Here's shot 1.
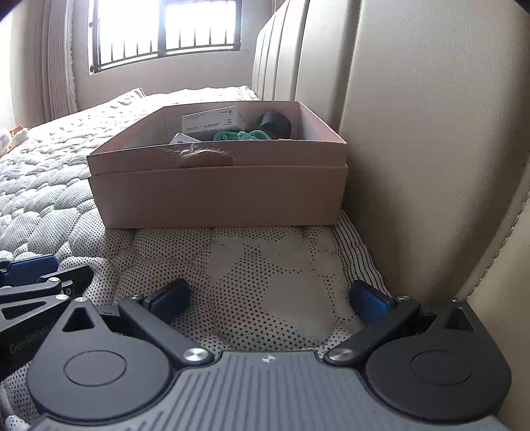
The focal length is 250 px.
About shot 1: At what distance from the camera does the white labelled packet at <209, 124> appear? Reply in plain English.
The depth of the white labelled packet at <209, 124> is 25.5cm.

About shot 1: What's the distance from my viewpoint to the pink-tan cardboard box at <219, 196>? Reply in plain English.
The depth of the pink-tan cardboard box at <219, 196> is 17.1cm.

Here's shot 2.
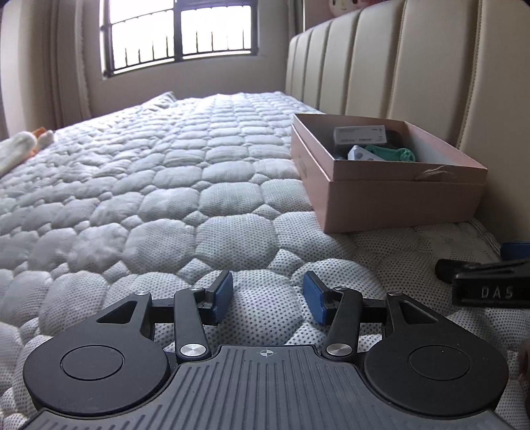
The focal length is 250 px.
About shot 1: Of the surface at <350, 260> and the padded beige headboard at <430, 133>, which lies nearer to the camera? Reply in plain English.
The surface at <350, 260> and the padded beige headboard at <430, 133> differ in depth, and the closer of them is the padded beige headboard at <430, 133>.

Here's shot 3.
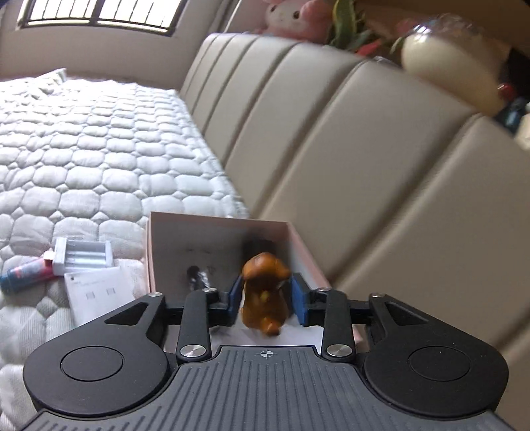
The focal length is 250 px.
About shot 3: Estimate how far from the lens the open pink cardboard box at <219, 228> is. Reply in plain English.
The distance from the camera to the open pink cardboard box at <219, 228> is 31.1cm.

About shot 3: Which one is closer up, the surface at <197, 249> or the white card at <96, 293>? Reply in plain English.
From the camera's viewpoint, the closer of the surface at <197, 249> and the white card at <96, 293> is the white card at <96, 293>.

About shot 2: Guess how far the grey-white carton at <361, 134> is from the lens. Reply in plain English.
The depth of the grey-white carton at <361, 134> is 28.9cm.

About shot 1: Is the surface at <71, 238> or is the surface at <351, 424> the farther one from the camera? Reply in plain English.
Ranking the surface at <71, 238> and the surface at <351, 424> by depth, the farther comes out as the surface at <71, 238>.

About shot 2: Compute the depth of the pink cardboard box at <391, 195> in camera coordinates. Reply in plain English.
Looking through the camera, the pink cardboard box at <391, 195> is about 19.4cm away.

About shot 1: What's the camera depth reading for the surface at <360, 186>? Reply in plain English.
Measured from the camera, the surface at <360, 186> is 18.7cm away.

